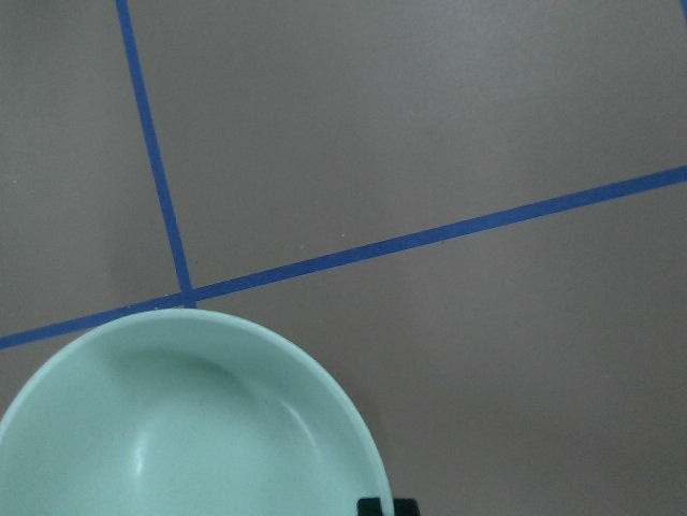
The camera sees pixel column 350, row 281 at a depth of 361 millimetres.
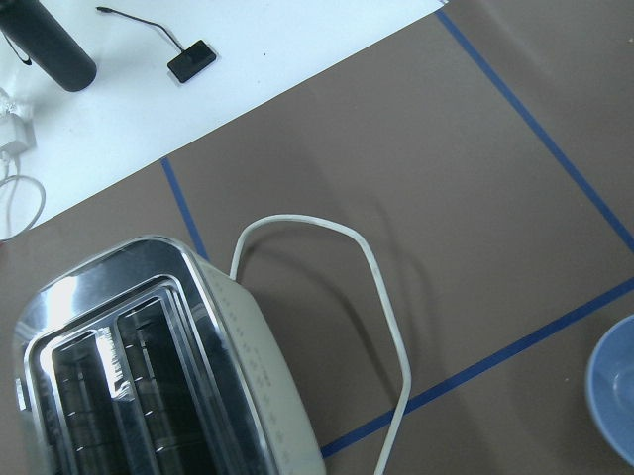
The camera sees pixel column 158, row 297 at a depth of 331 millimetres.
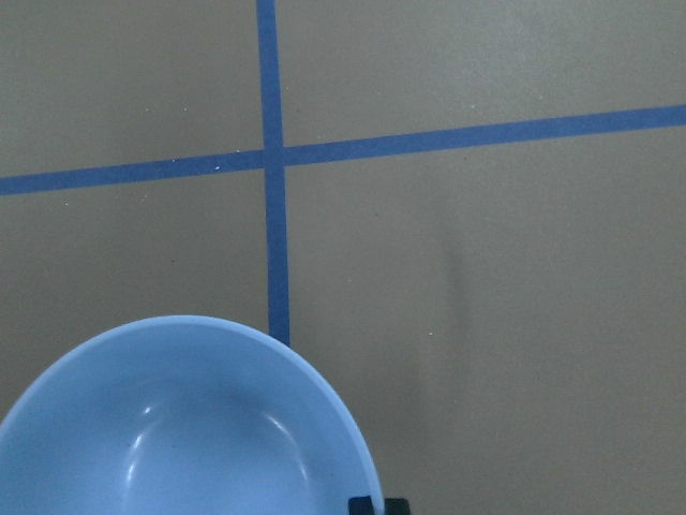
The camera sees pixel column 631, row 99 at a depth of 232 millimetres.
